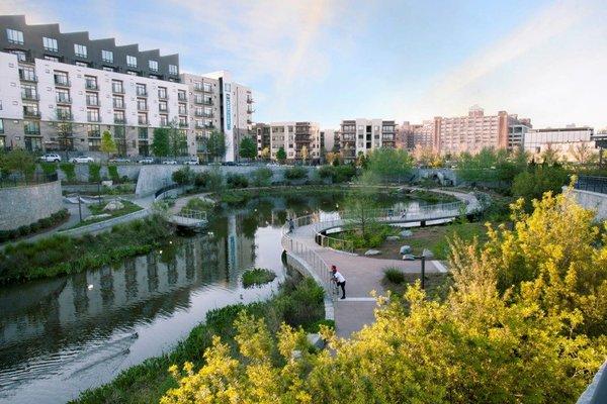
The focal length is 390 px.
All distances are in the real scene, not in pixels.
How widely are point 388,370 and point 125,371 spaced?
10.9 meters

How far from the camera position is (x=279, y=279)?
2228cm

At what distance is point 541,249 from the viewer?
893 centimetres

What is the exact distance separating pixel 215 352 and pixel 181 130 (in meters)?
74.3

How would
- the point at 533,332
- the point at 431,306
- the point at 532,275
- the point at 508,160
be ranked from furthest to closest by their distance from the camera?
the point at 508,160 > the point at 532,275 > the point at 431,306 > the point at 533,332

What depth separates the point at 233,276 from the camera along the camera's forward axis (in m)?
23.2

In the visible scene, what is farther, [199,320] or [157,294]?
[157,294]

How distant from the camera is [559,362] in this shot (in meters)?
5.48

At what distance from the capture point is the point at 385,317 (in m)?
6.98

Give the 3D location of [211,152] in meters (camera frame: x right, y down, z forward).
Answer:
(-18.54, -10.14, 78.56)

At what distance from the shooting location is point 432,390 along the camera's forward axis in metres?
5.08

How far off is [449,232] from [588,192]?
7396 mm

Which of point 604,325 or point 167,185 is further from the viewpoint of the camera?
point 167,185

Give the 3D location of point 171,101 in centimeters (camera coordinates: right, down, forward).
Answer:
(-2561, -1953, 7525)

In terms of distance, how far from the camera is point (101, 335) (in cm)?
1599

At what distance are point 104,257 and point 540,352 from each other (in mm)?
26117

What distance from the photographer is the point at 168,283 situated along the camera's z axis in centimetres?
2241

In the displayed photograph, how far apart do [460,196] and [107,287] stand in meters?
46.6

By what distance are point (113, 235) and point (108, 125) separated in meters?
44.1

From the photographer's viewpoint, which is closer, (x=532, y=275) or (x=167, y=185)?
(x=532, y=275)

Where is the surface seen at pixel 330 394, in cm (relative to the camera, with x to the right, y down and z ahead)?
(33, 239, 480)

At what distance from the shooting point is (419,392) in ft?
15.8

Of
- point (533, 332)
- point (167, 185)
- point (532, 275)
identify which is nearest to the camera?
point (533, 332)
